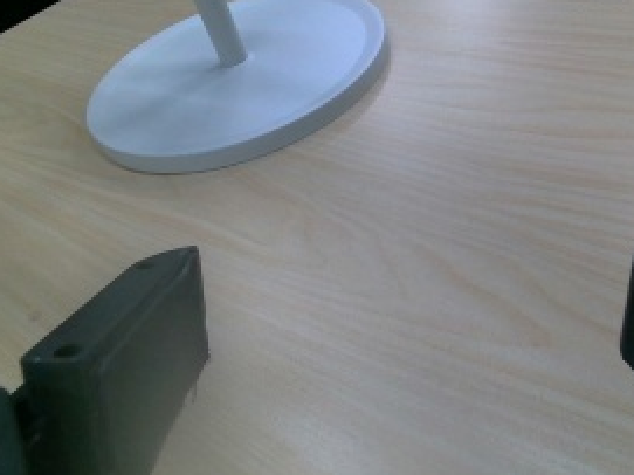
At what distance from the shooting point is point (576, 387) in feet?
0.50

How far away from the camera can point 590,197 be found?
0.655 ft

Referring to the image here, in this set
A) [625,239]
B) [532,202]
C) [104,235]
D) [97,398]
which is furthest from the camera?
[104,235]

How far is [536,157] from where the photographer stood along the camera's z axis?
22.3 centimetres

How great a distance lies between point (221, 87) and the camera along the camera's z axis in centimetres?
32.4

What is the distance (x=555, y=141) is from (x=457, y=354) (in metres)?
0.12

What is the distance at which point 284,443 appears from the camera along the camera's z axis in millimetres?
168

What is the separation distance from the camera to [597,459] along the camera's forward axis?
0.14m

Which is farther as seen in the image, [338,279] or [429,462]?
[338,279]

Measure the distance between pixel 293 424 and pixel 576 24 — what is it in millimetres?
276

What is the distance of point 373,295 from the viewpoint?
0.648ft

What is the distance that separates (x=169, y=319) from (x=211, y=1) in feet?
0.92

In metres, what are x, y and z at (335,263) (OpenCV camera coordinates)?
(0.008, 0.011, 0.214)

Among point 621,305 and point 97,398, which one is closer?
point 97,398

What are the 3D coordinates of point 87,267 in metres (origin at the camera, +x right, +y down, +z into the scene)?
(-0.110, 0.015, 0.256)

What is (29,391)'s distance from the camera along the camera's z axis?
0.07 metres

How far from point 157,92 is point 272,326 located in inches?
8.24

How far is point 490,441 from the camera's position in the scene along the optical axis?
0.15 metres

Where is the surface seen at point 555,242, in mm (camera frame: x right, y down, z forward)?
(93, 2, 190)

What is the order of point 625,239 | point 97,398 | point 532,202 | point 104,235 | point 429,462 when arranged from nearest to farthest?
point 97,398, point 429,462, point 625,239, point 532,202, point 104,235

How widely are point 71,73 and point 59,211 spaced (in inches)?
7.23

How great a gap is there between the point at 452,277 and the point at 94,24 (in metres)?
0.45

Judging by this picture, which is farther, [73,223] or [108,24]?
[108,24]
